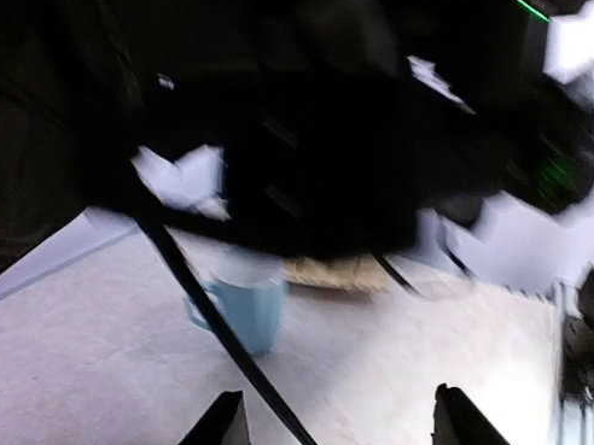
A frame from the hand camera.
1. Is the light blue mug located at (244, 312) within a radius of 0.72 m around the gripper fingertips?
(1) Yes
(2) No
(1)
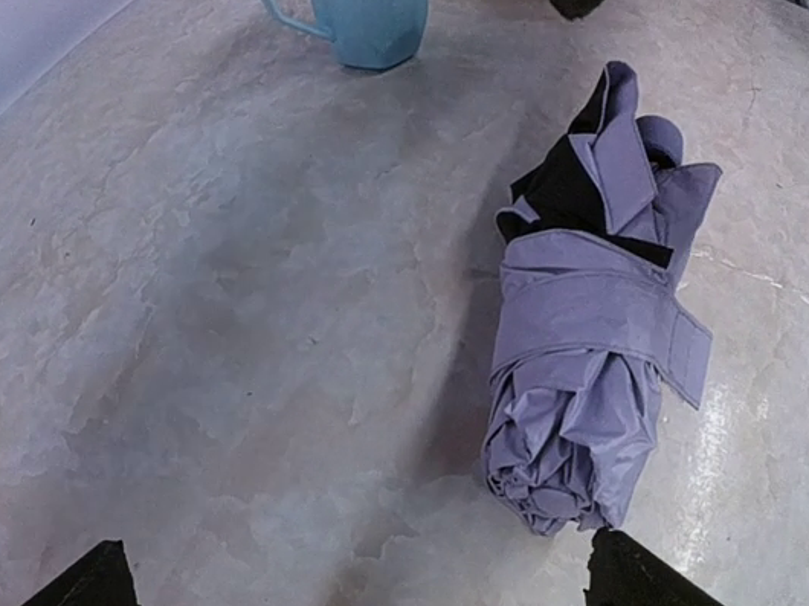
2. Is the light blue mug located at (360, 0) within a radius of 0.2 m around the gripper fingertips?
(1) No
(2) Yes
(1)
